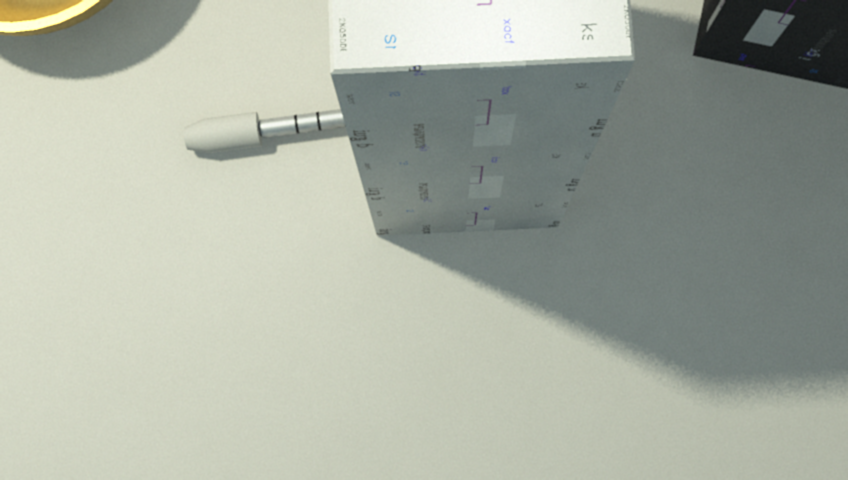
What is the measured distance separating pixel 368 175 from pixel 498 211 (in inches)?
2.55

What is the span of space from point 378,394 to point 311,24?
0.131 m

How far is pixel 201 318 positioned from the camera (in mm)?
397

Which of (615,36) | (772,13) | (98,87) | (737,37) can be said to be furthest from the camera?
(98,87)

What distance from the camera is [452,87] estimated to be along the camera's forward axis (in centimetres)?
25.0

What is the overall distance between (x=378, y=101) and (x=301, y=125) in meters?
0.147

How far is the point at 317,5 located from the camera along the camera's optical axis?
0.418 meters

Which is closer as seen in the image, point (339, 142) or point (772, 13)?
point (772, 13)

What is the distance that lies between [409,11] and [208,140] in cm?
17.3

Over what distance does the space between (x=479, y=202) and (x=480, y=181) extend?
0.026 metres

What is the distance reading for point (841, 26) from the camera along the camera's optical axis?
1.188 ft

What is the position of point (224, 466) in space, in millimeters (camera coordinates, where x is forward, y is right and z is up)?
(388, -65, -74)

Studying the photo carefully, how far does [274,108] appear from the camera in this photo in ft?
1.349

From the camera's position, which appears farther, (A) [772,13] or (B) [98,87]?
(B) [98,87]

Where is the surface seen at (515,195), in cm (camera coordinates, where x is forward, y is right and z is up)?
(35.1, 2.7, 1.3)

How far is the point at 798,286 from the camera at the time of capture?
1.300 ft

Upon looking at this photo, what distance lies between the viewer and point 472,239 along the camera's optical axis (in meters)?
0.401

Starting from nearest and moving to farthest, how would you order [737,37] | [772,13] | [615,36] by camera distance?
[615,36] → [772,13] → [737,37]

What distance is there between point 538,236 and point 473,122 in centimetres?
13.0

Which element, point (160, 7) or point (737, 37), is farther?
point (160, 7)

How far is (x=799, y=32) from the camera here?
37.3 centimetres

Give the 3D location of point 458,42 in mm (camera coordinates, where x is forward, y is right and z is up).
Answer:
(239, 7, 40)

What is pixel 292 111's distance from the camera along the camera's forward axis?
41.1 centimetres
